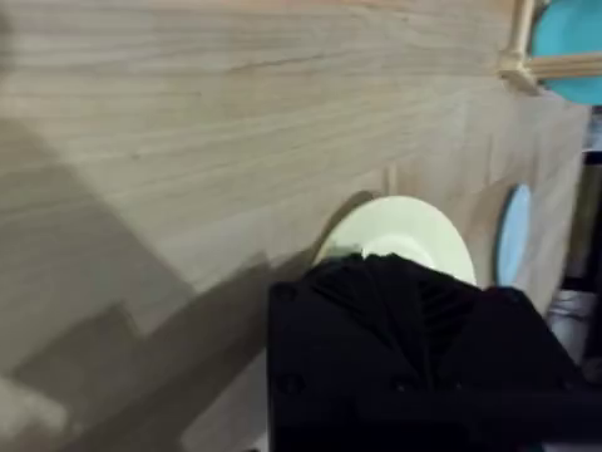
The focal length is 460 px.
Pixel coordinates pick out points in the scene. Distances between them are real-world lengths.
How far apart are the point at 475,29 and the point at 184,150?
0.896 ft

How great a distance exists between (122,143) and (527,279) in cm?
70.8

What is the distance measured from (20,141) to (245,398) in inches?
4.76

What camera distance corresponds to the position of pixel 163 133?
12.3cm

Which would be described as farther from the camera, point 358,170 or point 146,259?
point 358,170

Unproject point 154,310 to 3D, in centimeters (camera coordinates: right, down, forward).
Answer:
(-4.2, 2.5, 12.9)

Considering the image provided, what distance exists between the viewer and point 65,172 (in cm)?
10.1

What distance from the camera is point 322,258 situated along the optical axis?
0.672 ft

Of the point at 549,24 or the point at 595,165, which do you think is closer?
the point at 549,24

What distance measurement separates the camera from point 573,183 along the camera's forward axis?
983 mm

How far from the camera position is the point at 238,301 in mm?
160

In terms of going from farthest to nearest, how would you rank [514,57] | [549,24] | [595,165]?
[595,165], [549,24], [514,57]

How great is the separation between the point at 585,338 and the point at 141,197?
264.3 centimetres

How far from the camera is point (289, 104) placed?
0.552ft

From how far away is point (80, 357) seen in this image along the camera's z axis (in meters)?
0.110

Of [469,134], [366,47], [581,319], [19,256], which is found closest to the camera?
[19,256]

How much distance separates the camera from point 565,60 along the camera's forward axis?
377mm

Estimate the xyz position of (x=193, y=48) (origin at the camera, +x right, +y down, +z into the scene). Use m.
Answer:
(-0.031, -0.050, 0.128)

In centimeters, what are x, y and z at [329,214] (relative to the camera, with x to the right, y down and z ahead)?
(1.2, -0.5, 20.1)

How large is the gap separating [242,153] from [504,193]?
40.1 cm

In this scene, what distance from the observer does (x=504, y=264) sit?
1.674 ft

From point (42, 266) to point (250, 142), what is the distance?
0.256 ft

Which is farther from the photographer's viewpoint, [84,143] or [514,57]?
[514,57]
